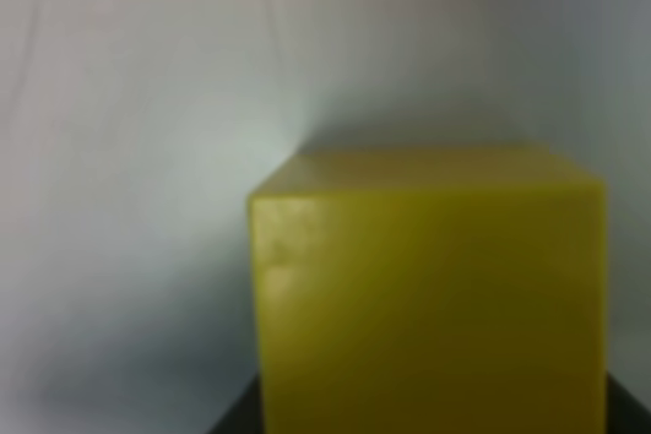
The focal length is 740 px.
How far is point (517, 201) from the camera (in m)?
0.088
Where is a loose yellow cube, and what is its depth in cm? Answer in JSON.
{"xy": [429, 324], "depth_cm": 9.2}
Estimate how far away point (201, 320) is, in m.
0.125
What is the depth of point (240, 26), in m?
0.117
